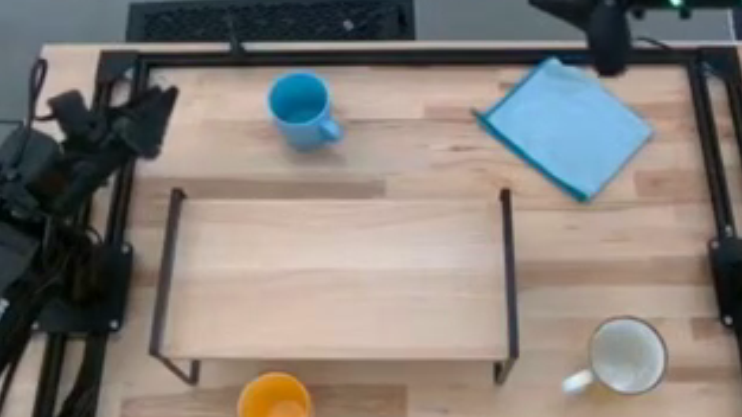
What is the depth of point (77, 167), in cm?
88.6
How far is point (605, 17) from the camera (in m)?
0.640
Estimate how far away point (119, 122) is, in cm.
84.9
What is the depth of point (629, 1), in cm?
67.6
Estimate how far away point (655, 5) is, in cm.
67.2
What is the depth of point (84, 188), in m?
0.892
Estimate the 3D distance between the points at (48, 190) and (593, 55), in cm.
60.4
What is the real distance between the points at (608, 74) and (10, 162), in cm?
62.3
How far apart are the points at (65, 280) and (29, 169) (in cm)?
17.7
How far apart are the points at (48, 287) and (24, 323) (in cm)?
4.8
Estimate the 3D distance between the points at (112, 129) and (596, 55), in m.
0.547
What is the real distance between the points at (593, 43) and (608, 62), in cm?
2.7
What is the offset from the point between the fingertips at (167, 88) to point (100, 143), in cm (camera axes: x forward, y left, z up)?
-6.7, 5.8, -7.2
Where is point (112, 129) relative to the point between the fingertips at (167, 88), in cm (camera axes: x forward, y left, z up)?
-10.2, 3.0, -5.6
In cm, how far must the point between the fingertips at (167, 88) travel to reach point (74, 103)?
12.1
